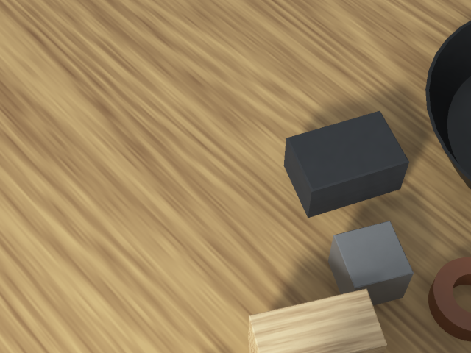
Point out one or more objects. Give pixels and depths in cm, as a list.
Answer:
- block (371, 262): 54.2 cm

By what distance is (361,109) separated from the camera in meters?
0.675

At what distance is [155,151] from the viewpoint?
0.652 metres

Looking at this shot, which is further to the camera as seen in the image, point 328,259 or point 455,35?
point 455,35

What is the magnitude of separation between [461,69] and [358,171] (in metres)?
0.169

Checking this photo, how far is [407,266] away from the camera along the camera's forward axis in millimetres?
540

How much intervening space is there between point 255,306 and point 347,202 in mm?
117

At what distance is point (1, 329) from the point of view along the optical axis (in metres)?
0.565

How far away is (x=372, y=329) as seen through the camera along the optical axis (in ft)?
1.626

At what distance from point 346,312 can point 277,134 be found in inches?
8.17

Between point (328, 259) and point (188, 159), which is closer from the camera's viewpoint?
point (328, 259)

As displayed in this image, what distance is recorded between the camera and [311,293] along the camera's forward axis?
22.77 inches

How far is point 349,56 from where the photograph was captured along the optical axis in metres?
0.709

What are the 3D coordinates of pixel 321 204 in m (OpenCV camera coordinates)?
(0.069, 0.023, 0.602)

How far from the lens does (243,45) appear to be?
2.356 feet

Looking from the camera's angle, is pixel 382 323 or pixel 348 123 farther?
pixel 348 123

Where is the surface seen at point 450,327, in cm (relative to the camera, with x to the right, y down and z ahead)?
(15.8, 11.1, 55.1)

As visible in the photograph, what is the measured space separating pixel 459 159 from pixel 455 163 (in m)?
0.054
